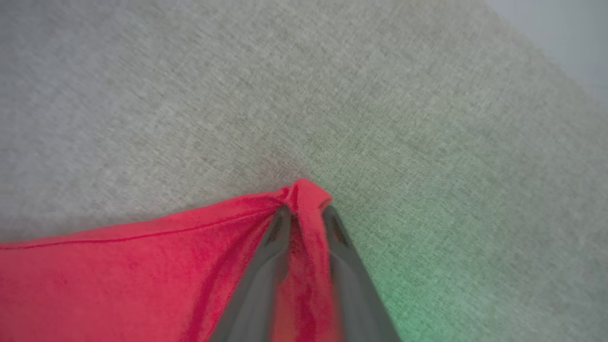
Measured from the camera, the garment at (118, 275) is 0.09 m away.
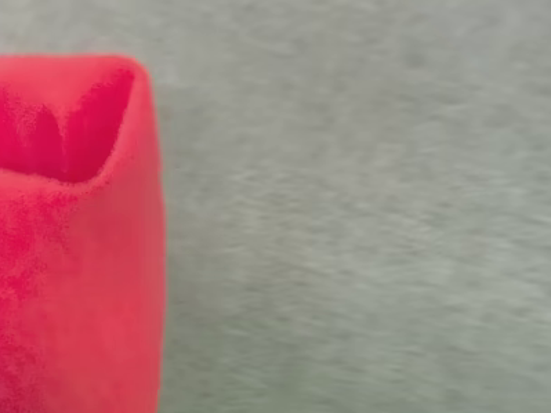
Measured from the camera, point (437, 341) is 0.15 m away.
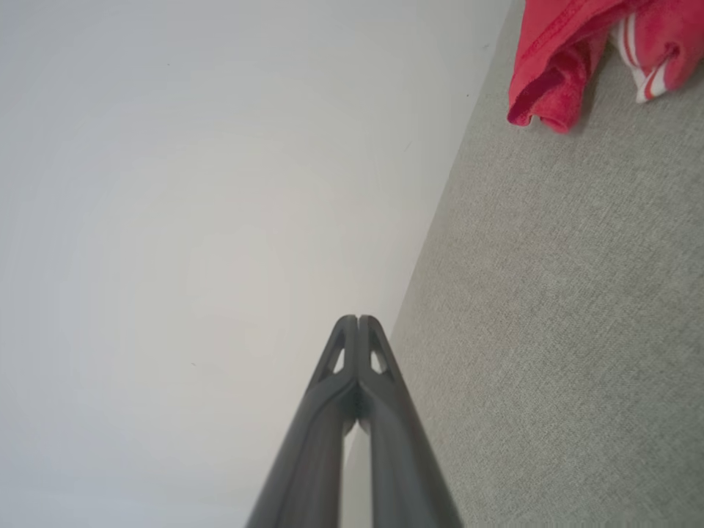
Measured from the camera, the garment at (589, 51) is 0.18 m away.
